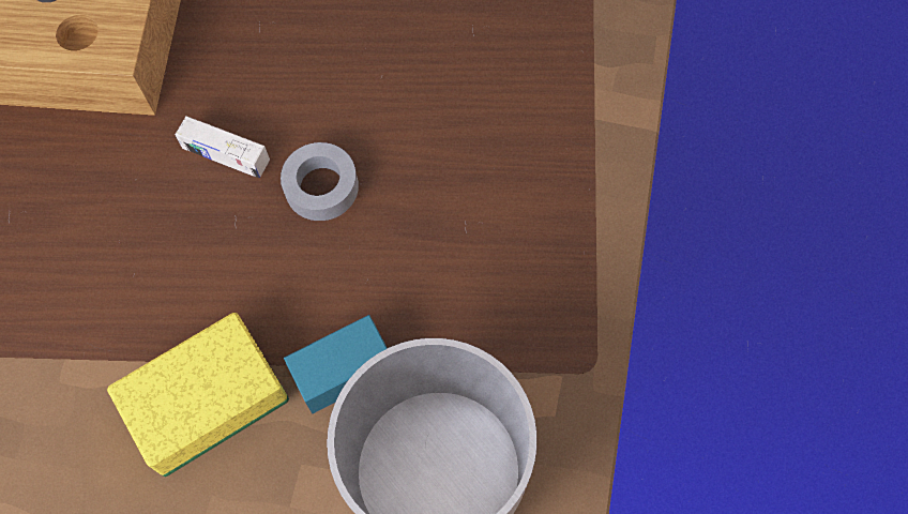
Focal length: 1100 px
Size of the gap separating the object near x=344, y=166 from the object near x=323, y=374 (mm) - 92 mm
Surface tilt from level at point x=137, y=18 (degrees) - 0 degrees
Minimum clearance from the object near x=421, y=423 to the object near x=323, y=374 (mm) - 16 mm
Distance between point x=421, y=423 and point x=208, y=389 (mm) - 143 mm
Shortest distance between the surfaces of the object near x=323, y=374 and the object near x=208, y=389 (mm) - 9 mm
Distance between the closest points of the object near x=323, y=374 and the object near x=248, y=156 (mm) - 147 mm
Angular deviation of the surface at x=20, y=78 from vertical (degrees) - 0 degrees
